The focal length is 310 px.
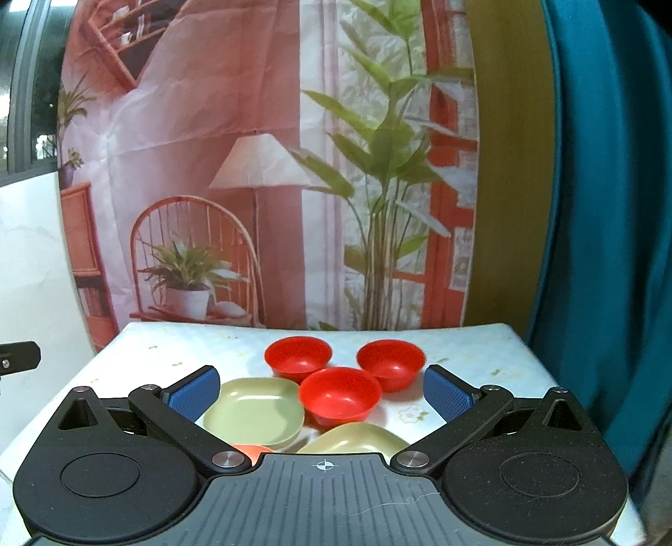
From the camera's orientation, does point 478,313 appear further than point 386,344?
Yes

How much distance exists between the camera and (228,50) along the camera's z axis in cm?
53.8

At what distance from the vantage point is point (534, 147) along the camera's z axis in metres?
0.571

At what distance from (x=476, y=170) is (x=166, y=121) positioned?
74.7cm

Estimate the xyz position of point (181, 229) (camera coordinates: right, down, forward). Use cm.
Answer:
(-37.2, -16.9, 73.6)

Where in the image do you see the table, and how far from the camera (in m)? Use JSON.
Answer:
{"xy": [483, 349], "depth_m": 0.599}

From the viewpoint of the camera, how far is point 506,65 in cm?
48.3

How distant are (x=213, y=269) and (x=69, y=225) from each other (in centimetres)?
58.8

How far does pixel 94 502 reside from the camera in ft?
0.113

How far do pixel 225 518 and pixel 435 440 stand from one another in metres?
0.048

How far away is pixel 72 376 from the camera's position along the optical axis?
96.1 cm

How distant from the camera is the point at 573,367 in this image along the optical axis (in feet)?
1.349

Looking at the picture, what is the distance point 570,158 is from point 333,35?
58.2 centimetres

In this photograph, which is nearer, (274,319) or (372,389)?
(372,389)

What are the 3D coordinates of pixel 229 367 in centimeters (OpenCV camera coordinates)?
(-18.5, 14.0, 57.6)

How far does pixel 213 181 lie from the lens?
675 millimetres

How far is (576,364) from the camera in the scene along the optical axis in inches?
15.88

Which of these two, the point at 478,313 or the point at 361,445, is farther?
the point at 478,313
